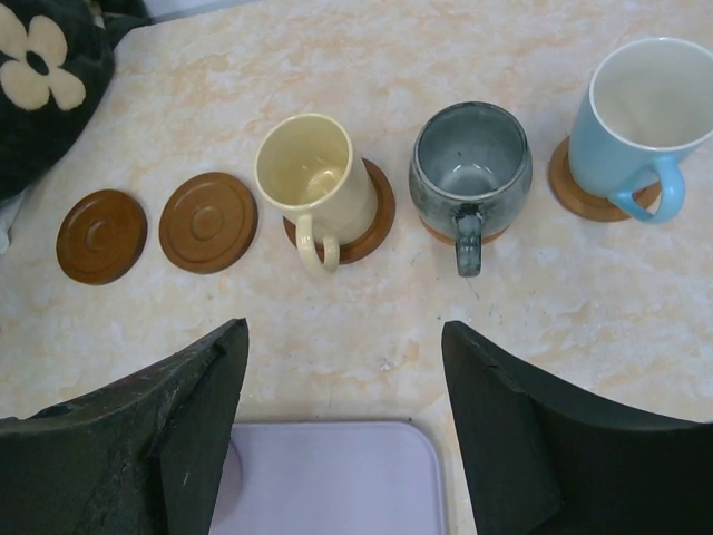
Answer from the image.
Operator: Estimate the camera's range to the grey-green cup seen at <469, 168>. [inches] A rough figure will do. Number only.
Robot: 15
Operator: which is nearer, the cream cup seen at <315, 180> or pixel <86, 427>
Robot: pixel <86, 427>
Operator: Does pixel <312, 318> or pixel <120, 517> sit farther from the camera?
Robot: pixel <312, 318>
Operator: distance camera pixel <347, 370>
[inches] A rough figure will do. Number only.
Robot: 15
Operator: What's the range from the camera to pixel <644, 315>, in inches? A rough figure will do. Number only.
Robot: 13
